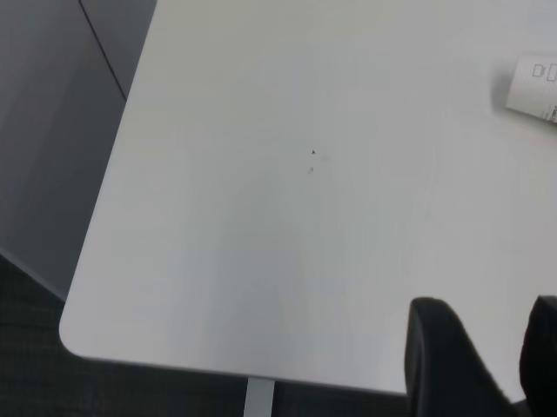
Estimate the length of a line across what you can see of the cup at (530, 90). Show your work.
Physical size: about 6.1 cm
Edge pixels: (530, 56), (530, 115)
Apparent size = 115 - 56 = 59 px
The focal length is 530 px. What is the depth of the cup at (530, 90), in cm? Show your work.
Depth = focal length * physical size / apparent size = 530 * 6.1 / 59 = 54.8 cm
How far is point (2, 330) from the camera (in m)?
1.39
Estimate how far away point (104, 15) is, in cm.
100.6
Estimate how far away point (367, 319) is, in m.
0.47
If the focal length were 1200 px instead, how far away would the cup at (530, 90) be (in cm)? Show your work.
Depth = focal length * physical size / apparent size = 1200 * 6.1 / 59 = 124.1 cm
